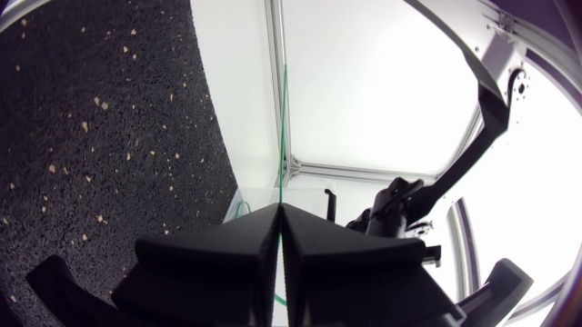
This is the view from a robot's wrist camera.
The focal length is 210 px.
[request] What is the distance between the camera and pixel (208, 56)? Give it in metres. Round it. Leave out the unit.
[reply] 0.25
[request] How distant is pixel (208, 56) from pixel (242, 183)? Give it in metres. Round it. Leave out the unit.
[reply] 0.28
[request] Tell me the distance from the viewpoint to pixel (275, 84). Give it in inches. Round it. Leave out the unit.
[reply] 24
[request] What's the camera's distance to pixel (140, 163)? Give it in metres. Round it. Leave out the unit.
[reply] 0.15
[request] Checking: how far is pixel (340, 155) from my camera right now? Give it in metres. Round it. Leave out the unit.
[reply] 0.80
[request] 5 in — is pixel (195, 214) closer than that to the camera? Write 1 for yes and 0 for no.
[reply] 0
